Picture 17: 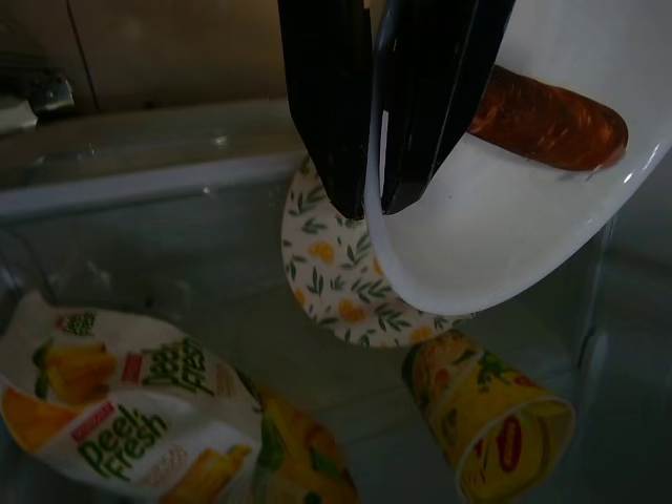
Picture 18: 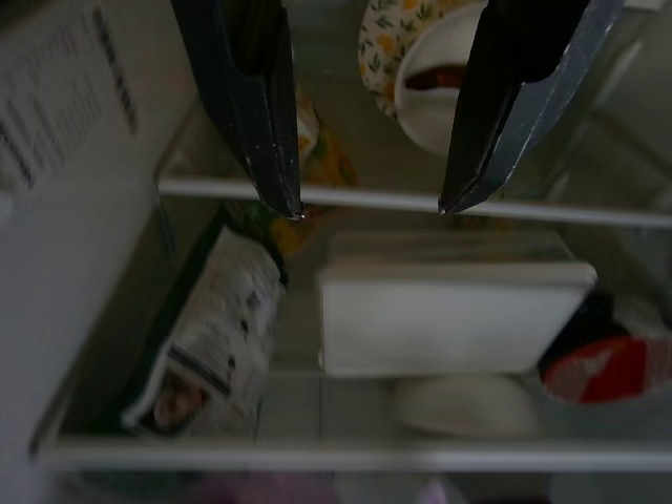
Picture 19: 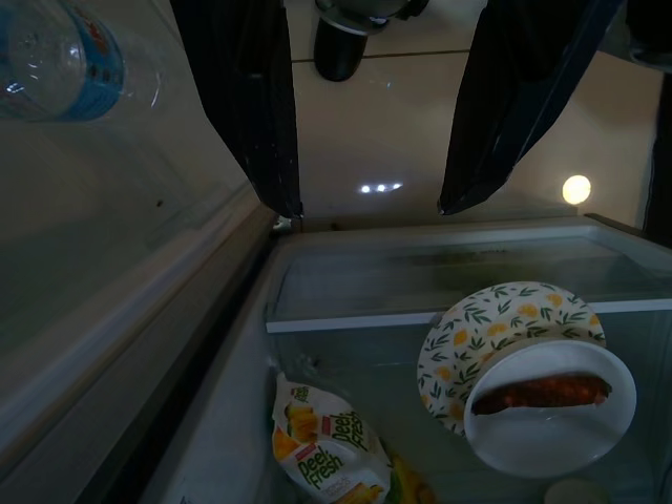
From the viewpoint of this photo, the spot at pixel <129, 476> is 0.139 m away.
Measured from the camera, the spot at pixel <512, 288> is 0.299 m away.
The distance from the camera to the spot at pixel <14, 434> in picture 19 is 0.105 m.
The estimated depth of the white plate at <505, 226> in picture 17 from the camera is 0.150 m.
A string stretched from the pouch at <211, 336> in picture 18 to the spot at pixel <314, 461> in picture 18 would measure 0.076 m.
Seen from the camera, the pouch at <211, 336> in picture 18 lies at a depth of 0.186 m.
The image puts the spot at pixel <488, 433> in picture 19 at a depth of 0.310 m.
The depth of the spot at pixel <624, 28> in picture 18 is 0.316 m.
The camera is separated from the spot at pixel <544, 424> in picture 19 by 0.320 m.
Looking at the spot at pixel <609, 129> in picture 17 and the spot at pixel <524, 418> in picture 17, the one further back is the spot at pixel <524, 418> in picture 17.
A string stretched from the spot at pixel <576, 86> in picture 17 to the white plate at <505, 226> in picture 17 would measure 0.054 m.
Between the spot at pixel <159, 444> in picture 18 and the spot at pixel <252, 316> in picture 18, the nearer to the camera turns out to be the spot at pixel <159, 444> in picture 18.
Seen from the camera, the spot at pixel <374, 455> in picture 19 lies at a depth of 0.284 m.
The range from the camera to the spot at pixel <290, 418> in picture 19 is 0.275 m.
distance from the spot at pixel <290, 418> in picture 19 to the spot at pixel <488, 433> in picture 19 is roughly 0.151 m
